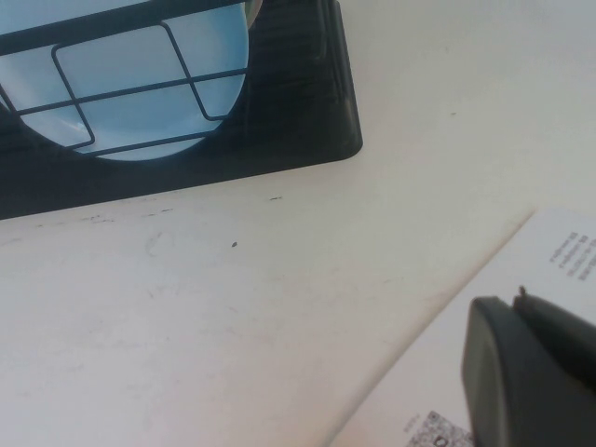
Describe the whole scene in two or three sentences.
A scuffed, off-white surface fills most of the view, with a black rack at the upper left holding a pale, rounded item behind its bars. A white sheet with dark printed marks lies at the lower right. Part of a dark gripper reaches in over the sheet from the edge of the photo.
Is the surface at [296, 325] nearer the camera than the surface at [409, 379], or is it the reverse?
the surface at [409, 379]
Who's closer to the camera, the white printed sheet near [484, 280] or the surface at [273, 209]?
the white printed sheet near [484, 280]
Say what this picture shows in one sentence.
The picture shows a pale, marked surface with a black rack on it and a printed white sheet partly covered by a dark gripper.
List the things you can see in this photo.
A black rack with a pale round item behind its bars, a white sheet with printed marks, a dark gripper tip and a scuffed pale surface.
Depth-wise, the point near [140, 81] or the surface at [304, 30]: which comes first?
the point near [140, 81]
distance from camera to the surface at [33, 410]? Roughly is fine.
12 inches
